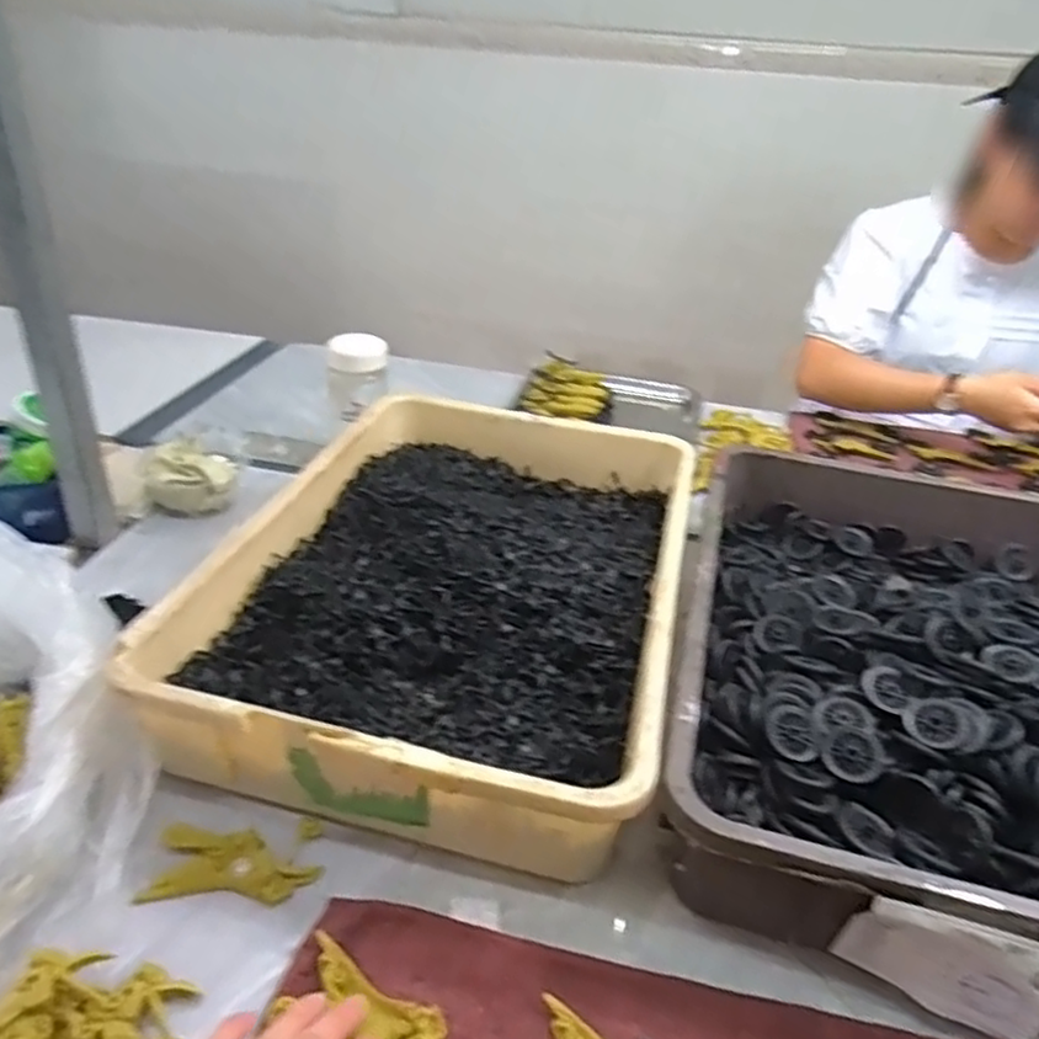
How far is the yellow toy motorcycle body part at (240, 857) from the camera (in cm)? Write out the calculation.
Edge pixels: (133, 901), (321, 824)
Real size ~ 12.7 cm
Size in the image = sqrt((321 - 133)**2 + (901 - 824)**2) = 203 px
Focal length ~ 790 px
Distance from the camera = focal length * real size / size in the image = 790 * 12.7 / 203 = 49.4 cm
